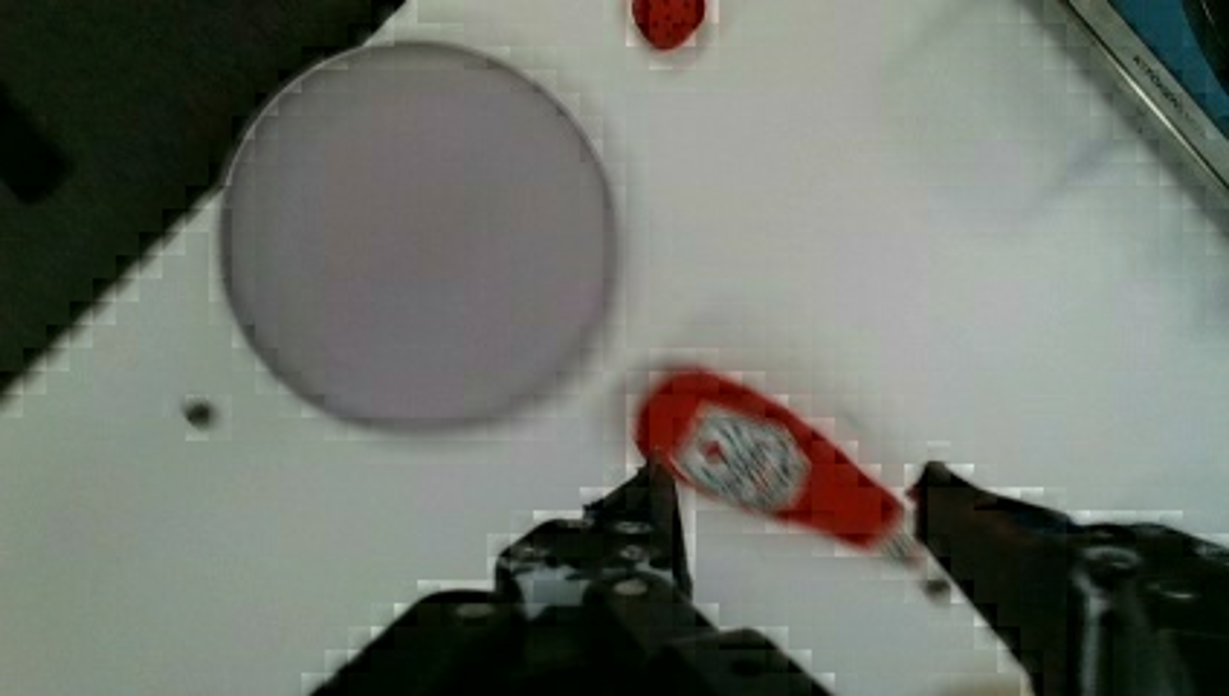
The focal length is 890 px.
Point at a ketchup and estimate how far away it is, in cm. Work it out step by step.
Pixel: (769, 465)
Endpoints: (758, 514), (801, 418)
Apparent span = sqrt((801 - 758)**2 + (514 - 418)**2) = 105 px
Physical span ~ 6.3 cm
Distance = focal length * physical span / apparent span = 890 * 6.3 / 105 = 53.4 cm
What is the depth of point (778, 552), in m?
0.562
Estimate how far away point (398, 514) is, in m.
0.548
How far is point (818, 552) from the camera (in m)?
0.563
